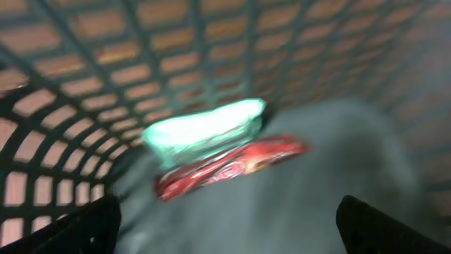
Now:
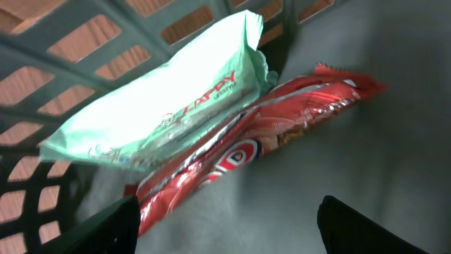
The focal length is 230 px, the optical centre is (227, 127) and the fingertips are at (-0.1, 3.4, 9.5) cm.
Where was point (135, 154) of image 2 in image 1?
[178, 153]
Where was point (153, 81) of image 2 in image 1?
[203, 119]
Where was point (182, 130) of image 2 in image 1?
[207, 146]
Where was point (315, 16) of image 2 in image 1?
[289, 108]
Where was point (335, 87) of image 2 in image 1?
[289, 144]
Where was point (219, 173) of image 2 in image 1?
[216, 178]
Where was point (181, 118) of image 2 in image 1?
[210, 140]
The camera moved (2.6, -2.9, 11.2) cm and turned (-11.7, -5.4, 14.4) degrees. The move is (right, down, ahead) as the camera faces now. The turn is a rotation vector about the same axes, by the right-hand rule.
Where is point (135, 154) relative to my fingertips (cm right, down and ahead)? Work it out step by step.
Same point in image 1: (178, 153)
Lens distortion: small
Without the rotation = (178, 153) rotated by (11.7, 5.4, -14.4) degrees = (202, 115)
Shift in x = 202 − 135 = 67 px
Pixels from centre = 202 − 227 = -25 px
Depth = (focal length × move right − pixels from centre × move ahead) ÷ shift = (230 × 2.6 − (-25) × 11.2) ÷ 67 = (598 − (-280)) ÷ 67 = 878 ÷ 67 = 13.1 cm
Right of the camera = (x − centre x) × depth ÷ focal length = (135 − 227) × 13.1 ÷ 230 = -5.2 cm
Down from the camera = (y − centre y) × depth ÷ focal length = (154 − 127) × 13.1 ÷ 230 = 1.5 cm
Offset = (right, down, depth) − fingertips = (-5.2, 1.5, 13.1) − (-0.1, 3.4, 9.5) = (-5.1, -1.9, 3.6) cm
Is that point where the fingertips would close? no
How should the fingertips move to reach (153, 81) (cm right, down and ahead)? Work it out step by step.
Same point in image 1: (203, 119)
Lens distortion: small
Without the rotation = (203, 119) rotated by (11.7, 5.4, -14.4) degrees = (217, 75)
Shift in x = 217 − 153 = 64 px
Pixels from centre = 217 − 227 = -10 px
Depth = (focal length × move right − pixels from centre × move ahead) ÷ shift = (230 × 2.6 − (-10) × 11.2) ÷ 64 = (598 − (-112)) ÷ 64 = 710 ÷ 64 = 11.1 cm
Right of the camera = (x − centre x) × depth ÷ focal length = (153 − 227) × 11.1 ÷ 230 = -3.6 cm
Down from the camera = (y − centre y) × depth ÷ focal length = (81 − 127) × 11.1 ÷ 230 = -2.2 cm
Offset = (right, down, depth) − fingertips = (-3.6, -2.2, 11.1) − (-0.1, 3.4, 9.5) = (-3.5, -5.6, 1.6) cm
Is that point where the fingertips would close? no
